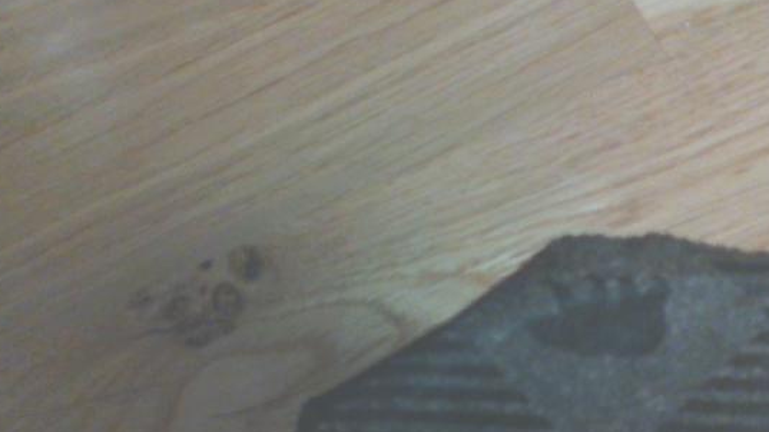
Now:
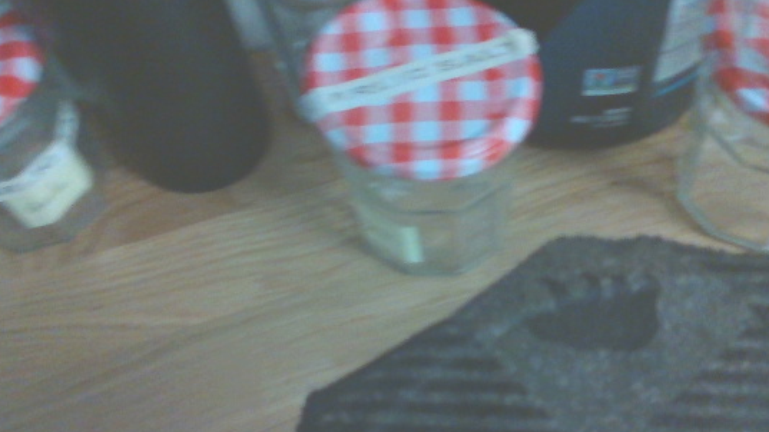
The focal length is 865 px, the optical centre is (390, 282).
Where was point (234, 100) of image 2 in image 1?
out of view
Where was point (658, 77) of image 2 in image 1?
out of view
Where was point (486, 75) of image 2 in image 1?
out of view
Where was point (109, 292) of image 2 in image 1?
out of view
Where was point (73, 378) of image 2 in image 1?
out of view
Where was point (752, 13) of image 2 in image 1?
out of view
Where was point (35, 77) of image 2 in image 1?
out of view
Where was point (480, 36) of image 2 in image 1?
out of view
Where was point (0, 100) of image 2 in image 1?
out of view
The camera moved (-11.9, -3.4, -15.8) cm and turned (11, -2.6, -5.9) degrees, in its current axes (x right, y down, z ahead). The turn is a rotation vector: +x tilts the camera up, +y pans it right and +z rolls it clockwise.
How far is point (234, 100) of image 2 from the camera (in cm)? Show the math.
Same point in image 1: out of view, so can't triangulate
Depth by eye ≈ 37.1 cm
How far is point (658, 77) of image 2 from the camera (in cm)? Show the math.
Same point in image 1: out of view, so can't triangulate
Depth by eye ≈ 36.1 cm
